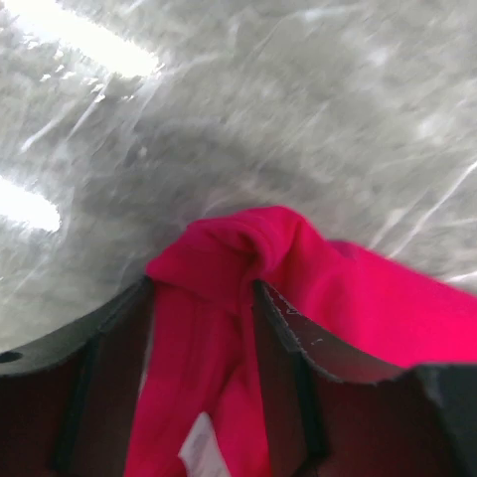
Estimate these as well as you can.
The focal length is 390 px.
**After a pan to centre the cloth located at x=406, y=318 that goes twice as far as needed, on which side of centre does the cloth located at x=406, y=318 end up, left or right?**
Left.

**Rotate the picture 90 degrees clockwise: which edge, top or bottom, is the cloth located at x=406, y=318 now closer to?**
Bottom.

